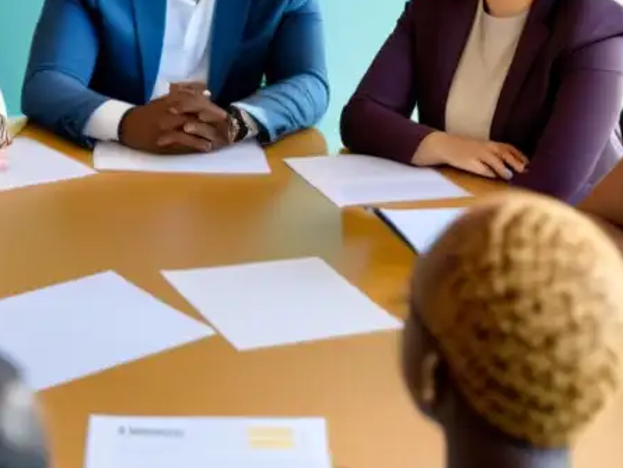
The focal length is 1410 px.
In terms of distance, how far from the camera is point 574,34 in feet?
8.21

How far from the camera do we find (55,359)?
1.67 meters

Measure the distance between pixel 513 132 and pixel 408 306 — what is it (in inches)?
57.8

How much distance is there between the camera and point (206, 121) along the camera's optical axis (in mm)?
2491

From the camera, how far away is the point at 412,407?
62.5 inches

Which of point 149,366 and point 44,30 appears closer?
point 149,366

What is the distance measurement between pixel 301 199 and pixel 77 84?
23.9 inches

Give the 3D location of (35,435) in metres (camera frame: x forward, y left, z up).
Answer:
(0.87, 0.17, -0.12)

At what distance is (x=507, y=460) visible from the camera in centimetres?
111

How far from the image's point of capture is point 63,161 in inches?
96.3

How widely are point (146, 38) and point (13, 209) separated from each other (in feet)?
2.45

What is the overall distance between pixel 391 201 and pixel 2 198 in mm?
630

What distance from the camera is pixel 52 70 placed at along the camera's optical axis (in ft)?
8.87

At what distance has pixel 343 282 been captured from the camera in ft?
6.41

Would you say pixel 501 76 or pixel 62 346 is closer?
pixel 62 346

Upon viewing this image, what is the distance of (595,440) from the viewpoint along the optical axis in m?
1.54

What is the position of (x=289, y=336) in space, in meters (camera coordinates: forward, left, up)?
(1.77, 0.03, -0.13)

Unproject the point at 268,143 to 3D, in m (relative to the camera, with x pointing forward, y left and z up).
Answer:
(2.60, 0.08, 0.17)

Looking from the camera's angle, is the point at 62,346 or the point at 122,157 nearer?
the point at 62,346

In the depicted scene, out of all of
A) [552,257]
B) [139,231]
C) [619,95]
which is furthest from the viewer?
[619,95]

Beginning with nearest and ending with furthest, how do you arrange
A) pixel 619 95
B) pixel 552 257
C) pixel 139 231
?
pixel 552 257 → pixel 139 231 → pixel 619 95

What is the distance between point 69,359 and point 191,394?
168 millimetres

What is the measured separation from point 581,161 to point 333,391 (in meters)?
0.96
